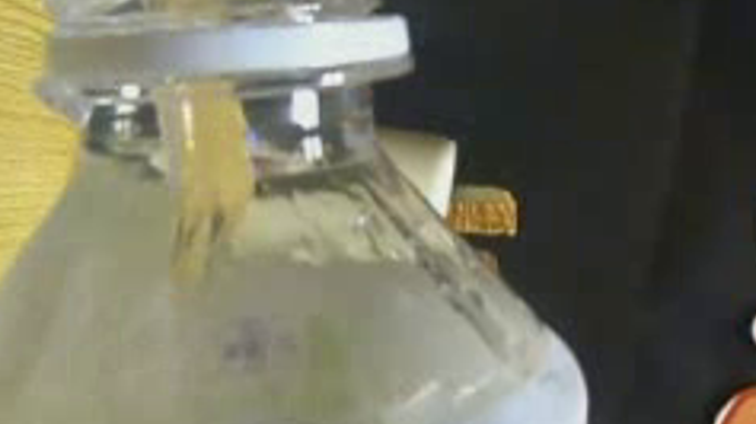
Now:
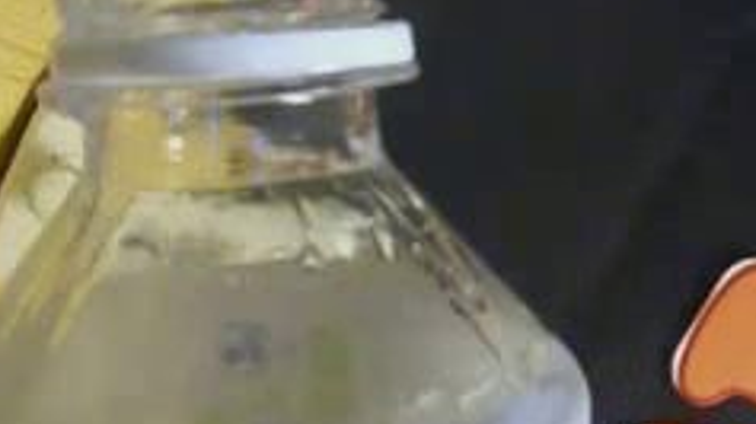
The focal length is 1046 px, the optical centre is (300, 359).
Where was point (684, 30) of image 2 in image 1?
out of view
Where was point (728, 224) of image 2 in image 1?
out of view
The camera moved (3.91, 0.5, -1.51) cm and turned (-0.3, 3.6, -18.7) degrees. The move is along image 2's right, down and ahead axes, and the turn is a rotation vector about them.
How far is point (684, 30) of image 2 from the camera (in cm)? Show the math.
Same point in image 1: out of view, so can't triangulate
Depth by eye ~ 68.3 cm
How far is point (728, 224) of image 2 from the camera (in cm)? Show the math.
Same point in image 1: out of view, so can't triangulate
Depth by eye ~ 69.3 cm
